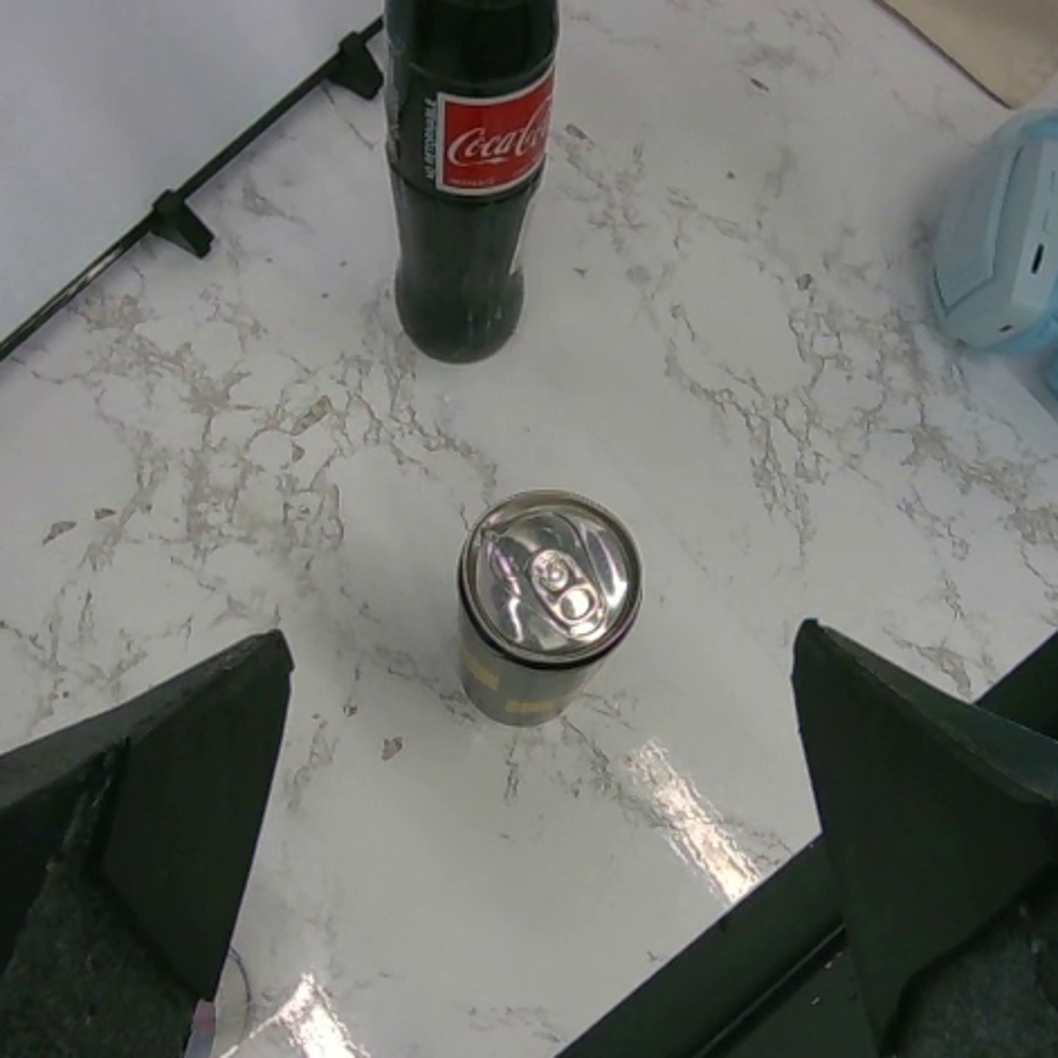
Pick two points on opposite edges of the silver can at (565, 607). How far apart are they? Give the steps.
Actual size ≈ 5.3 cm
Edges: (461, 607), (636, 607)
Size in pixels = 636 - 461 = 175 px
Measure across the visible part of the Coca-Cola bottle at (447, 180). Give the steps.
Actual size ≈ 5.6 cm
Edges: (394, 180), (537, 180)
Size in pixels = 537 - 394 = 143 px
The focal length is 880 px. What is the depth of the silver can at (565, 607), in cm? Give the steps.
Depth = focal length * actual size / size in pixels = 880 * 5.3 / 175 = 26.7 cm
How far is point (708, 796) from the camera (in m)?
0.390
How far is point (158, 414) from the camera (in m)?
0.426
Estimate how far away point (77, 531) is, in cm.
40.1
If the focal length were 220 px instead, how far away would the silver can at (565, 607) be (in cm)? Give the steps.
Depth = focal length * actual size / size in pixels = 220 * 5.3 / 175 = 6.7 cm
